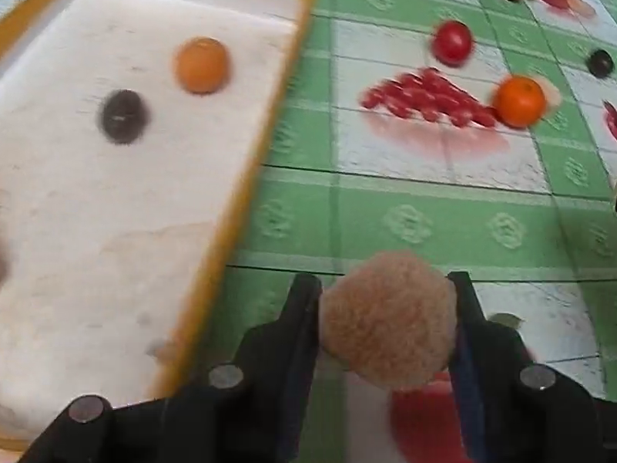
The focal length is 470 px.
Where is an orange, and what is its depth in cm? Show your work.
Location: (521, 103)
Opposite edges: (505, 80), (534, 123)
Span in pixels = √((534 - 505)² + (123 - 80)²) = 52 px
Real span ≈ 3.3 cm
Distance from the camera = focal length × real span / span in pixels = 470 × 3.3 / 52 = 29.8 cm
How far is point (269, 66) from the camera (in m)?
0.283
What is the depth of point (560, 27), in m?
0.426
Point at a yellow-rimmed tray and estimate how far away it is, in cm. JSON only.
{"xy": [114, 243], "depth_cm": 18.9}
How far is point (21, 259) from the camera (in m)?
0.168
